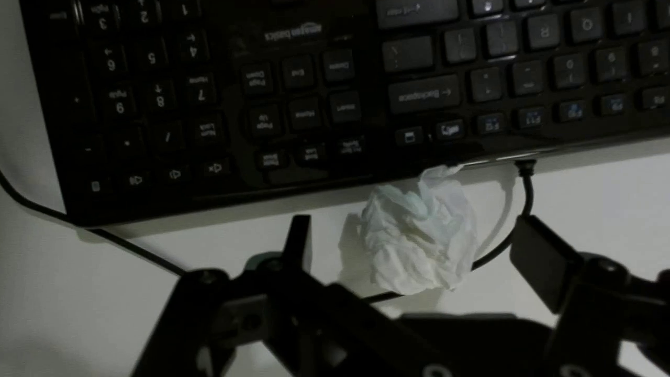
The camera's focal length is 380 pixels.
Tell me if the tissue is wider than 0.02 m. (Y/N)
Y.
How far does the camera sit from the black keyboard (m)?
Somewhere near 0.180 m.
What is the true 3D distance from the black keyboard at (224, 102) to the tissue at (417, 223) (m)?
Best guess: 0.105 m.
